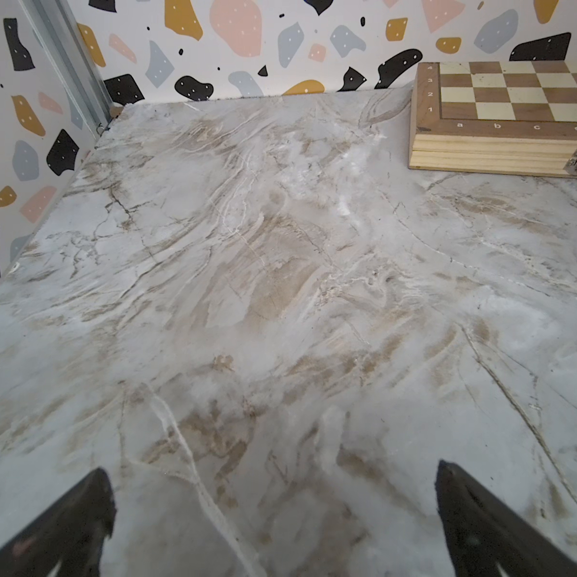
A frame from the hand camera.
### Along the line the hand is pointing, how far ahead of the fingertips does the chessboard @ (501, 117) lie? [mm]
217

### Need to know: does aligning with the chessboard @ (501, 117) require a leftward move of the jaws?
No.

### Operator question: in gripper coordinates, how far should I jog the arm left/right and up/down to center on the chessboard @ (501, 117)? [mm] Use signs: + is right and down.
172, -94

